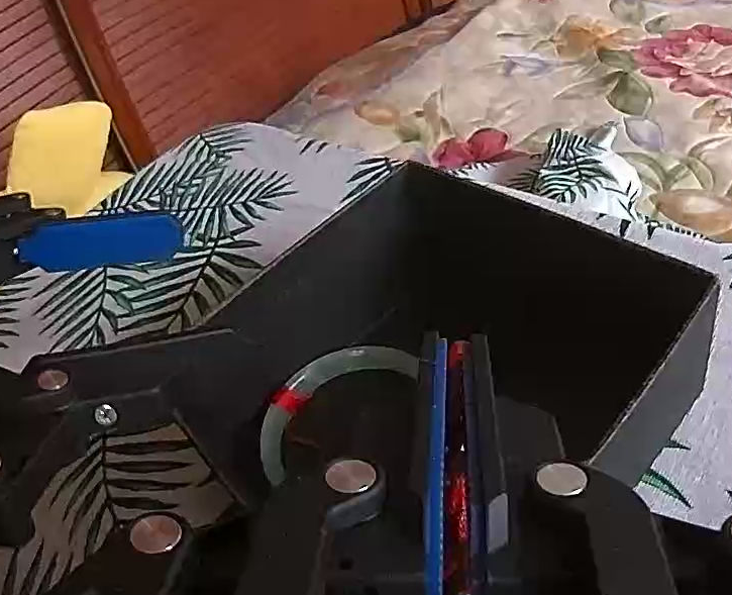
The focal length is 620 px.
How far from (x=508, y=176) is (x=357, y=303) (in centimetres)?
54.6

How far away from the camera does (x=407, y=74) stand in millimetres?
930

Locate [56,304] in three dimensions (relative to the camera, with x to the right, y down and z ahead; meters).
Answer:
(-0.188, 0.010, 0.345)

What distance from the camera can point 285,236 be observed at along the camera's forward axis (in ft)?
1.059

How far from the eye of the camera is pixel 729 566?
0.202ft

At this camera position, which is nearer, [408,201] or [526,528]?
[526,528]

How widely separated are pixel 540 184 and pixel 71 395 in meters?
0.584

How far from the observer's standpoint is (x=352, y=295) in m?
0.234

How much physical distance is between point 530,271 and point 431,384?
110 millimetres

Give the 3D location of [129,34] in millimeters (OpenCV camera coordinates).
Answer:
(-372, -380, 838)

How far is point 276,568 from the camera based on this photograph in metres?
0.068

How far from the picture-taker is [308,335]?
229mm

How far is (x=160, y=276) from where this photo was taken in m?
0.333

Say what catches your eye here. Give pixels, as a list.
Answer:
- black box [659,328]

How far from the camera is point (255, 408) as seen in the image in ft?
0.743

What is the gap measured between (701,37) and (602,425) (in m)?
0.970

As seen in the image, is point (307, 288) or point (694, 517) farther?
point (307, 288)

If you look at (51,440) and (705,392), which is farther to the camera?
(705,392)
